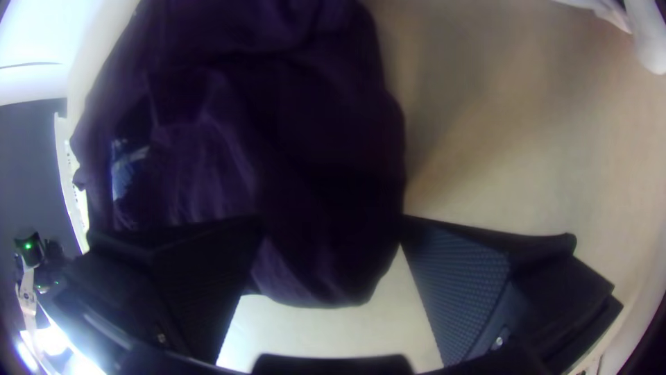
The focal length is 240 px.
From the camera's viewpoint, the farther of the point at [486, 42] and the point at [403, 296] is the point at [403, 296].
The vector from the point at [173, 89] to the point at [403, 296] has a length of 19 cm.
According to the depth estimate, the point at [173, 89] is 11 cm from the camera.
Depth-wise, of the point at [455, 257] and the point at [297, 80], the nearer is the point at [455, 257].
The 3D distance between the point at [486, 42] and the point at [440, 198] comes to 9 cm.
